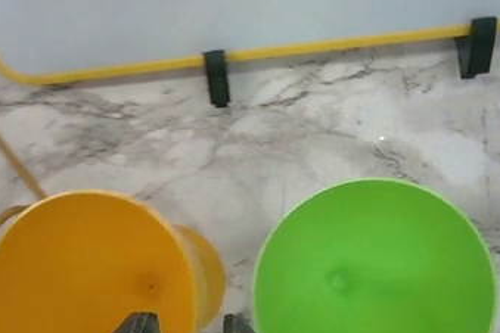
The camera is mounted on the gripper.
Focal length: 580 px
* **L/R of the green bowl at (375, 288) w.r.t. gripper:** right
* **jaw tips to the green bowl forward along the approach axis:** 8 cm
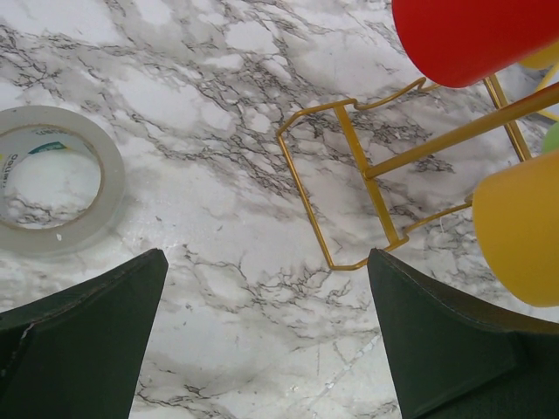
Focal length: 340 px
* **L/R of the red cup w.r.t. gripper:** right
* **jaw tips to the red cup forward along the approach axis:** 10 cm
